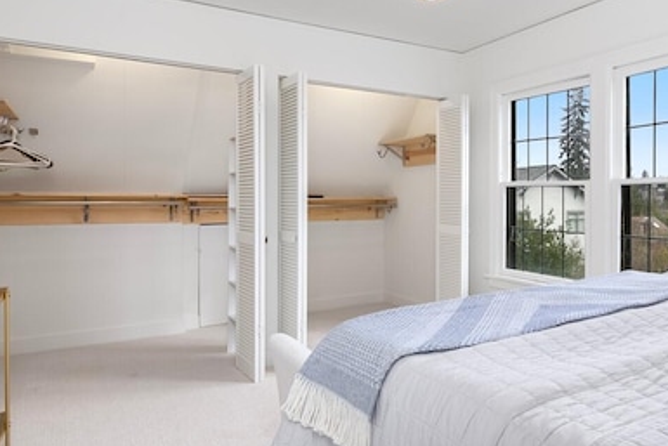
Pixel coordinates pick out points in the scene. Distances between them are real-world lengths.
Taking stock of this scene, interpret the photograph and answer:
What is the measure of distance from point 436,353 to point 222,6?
305 centimetres

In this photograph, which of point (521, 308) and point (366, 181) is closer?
point (521, 308)

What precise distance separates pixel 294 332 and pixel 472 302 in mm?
2045

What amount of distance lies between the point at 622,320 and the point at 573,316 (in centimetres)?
15

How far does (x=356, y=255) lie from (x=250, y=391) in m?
2.69

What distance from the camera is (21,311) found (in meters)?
4.47

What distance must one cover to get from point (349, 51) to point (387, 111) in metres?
1.42

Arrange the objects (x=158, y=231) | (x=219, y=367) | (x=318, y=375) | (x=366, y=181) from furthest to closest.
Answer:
(x=366, y=181), (x=158, y=231), (x=219, y=367), (x=318, y=375)

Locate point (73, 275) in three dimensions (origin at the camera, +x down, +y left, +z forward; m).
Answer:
(0.40, 2.02, 4.61)

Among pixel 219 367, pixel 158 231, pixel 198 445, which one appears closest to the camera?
pixel 198 445

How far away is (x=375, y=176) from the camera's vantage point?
5917 mm

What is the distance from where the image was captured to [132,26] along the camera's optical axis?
3.44 meters

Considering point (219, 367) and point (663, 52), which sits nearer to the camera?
point (663, 52)

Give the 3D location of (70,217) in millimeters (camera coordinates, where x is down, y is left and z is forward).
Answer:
(-54, 2042, 4567)

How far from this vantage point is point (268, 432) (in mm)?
2847

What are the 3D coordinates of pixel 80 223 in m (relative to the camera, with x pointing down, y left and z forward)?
(-0.01, 1.98, 4.60)

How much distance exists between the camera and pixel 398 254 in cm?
589

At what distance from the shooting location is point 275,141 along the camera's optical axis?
3.89 m

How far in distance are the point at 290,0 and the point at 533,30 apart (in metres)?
1.76

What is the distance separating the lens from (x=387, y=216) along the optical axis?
605 centimetres

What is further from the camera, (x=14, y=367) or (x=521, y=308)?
(x=14, y=367)

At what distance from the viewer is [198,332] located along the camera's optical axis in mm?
4984

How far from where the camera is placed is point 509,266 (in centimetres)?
414
